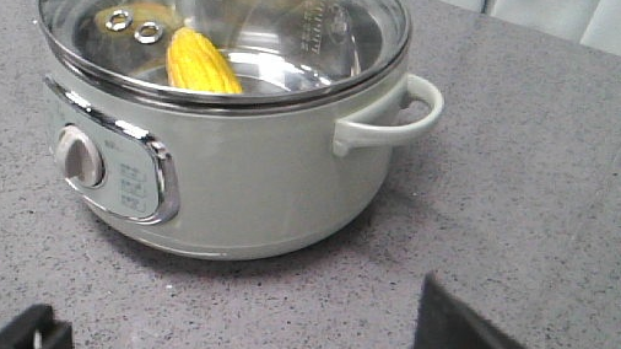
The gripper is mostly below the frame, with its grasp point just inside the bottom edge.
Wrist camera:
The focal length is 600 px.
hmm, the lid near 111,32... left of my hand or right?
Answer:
left
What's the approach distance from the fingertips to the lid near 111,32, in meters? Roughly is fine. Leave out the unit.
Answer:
0.34
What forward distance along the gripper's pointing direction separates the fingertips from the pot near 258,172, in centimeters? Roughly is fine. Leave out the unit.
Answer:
22
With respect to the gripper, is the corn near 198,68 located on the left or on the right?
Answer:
left
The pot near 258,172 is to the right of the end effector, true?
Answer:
Yep.
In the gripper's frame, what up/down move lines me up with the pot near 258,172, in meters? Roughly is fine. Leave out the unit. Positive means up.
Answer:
-0.05
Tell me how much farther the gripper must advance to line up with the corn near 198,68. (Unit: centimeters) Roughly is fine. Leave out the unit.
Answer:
33
